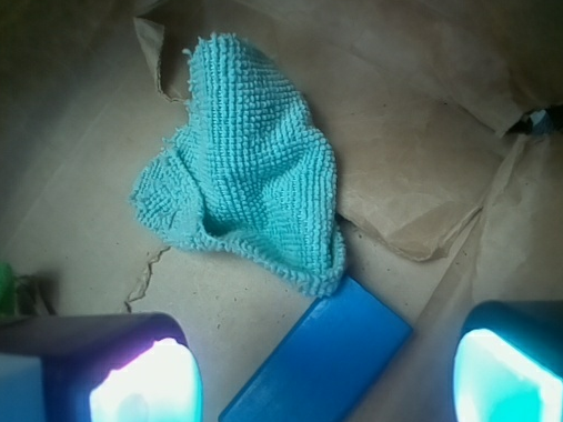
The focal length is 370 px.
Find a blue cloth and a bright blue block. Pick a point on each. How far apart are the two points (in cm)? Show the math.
Blue cloth: pixel (241, 183), depth ~ 11.5 cm
Bright blue block: pixel (343, 342), depth ~ 11.1 cm
Difference across the image ~ 5.8 cm
Depth difference = 11.5 - 11.1 = 0.4 cm
Distance = sqrt(difference across the image**2 + depth difference**2) = sqrt(5.8**2 + 0.4**2) = 5.8 cm
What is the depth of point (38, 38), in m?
0.139
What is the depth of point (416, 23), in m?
0.132
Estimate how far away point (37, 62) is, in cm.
14.3
